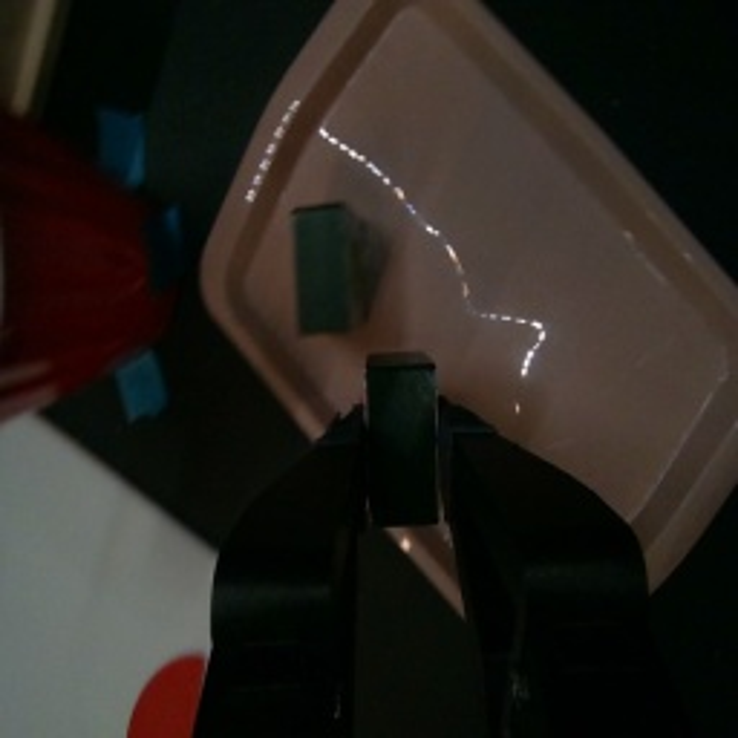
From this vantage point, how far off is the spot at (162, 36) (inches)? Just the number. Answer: 8.0
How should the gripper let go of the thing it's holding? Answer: Lower it close to the tray's surface before opening the jaws, keeping clear of the other block.
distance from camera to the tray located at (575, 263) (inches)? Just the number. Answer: 7.3
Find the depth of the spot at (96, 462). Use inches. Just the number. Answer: 9.1
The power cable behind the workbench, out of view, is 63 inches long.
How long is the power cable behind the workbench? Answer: 63 inches
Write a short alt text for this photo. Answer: Dimly lit close-up of a gripper holding a green block at the edge of a pink tray.
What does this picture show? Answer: A dark gripper holds a green block over a pinkish tray with another green block in it, with a shiny red object off to the left, all in dim light.
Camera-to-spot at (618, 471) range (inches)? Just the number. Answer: 7.5
